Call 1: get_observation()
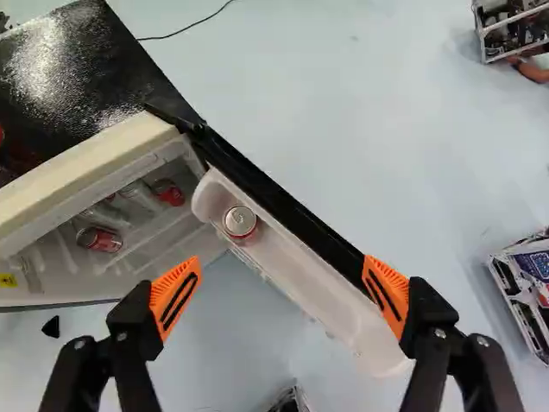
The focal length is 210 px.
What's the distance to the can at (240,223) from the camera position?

32.8 cm.

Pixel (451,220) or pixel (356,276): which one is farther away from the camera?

Pixel (451,220).

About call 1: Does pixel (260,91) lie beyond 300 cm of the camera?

No.

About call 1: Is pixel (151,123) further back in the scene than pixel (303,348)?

No.

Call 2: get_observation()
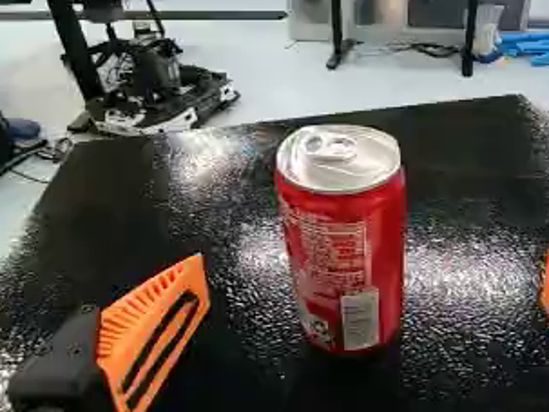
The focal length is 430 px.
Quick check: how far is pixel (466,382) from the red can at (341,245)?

9.4 cm.

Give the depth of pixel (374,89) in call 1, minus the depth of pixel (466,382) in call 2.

125.9 cm.

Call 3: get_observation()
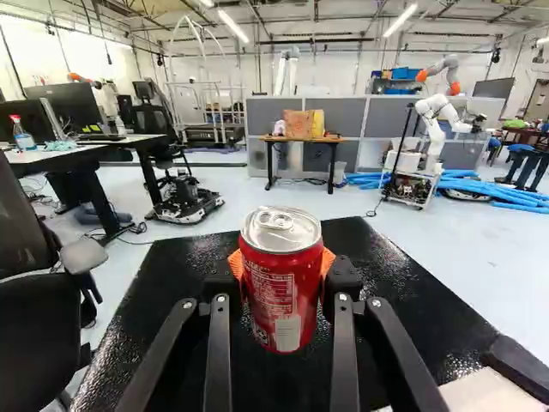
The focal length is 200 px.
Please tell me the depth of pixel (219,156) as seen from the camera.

494.1 cm.

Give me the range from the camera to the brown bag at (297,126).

234.1 cm.

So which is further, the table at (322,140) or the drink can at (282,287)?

The table.

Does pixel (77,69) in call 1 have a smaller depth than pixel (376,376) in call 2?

No.

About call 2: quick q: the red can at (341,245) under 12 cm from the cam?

No.

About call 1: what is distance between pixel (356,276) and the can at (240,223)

18.4 cm.

